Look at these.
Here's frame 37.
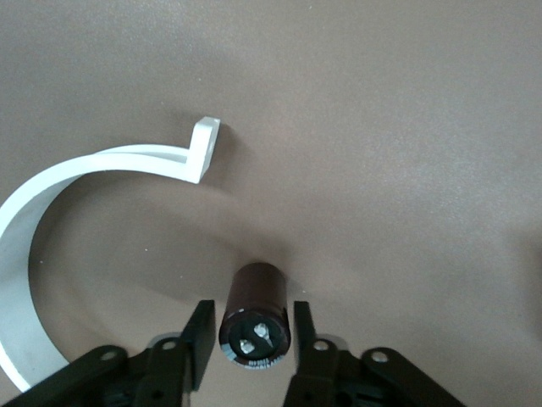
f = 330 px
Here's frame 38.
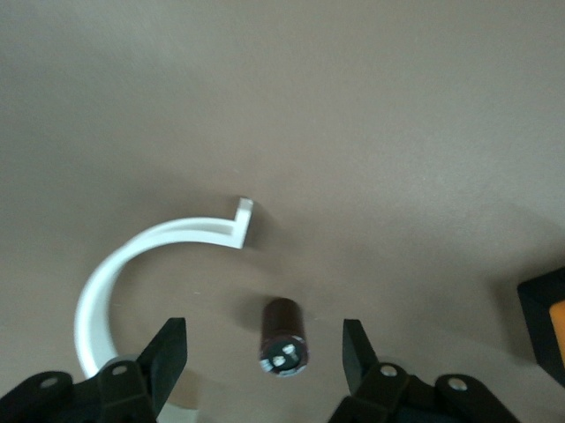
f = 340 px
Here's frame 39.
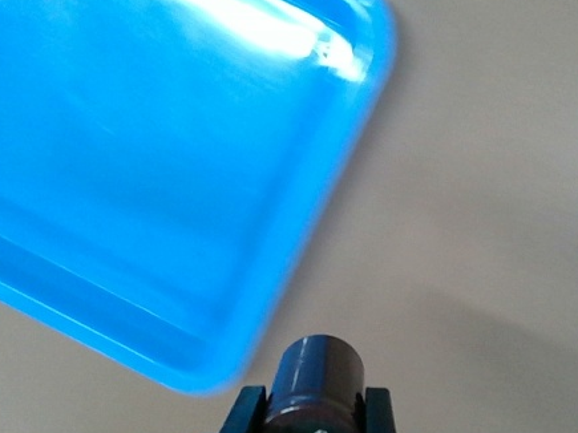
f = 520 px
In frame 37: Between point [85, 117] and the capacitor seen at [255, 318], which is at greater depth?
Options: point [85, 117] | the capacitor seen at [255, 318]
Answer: point [85, 117]
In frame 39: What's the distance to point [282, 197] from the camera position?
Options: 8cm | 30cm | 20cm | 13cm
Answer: 30cm
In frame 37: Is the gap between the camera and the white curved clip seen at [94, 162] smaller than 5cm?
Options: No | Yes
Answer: No
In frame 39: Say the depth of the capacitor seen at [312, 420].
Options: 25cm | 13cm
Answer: 13cm
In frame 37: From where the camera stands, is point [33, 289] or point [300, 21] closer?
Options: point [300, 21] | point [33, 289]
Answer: point [300, 21]
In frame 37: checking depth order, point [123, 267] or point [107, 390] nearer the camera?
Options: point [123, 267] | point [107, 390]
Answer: point [107, 390]
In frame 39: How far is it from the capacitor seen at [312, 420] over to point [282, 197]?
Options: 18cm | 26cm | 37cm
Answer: 18cm
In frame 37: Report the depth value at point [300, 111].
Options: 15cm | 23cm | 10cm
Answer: 15cm
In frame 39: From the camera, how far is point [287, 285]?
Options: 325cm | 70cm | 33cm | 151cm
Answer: 33cm
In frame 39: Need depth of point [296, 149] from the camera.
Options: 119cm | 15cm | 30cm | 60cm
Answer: 30cm
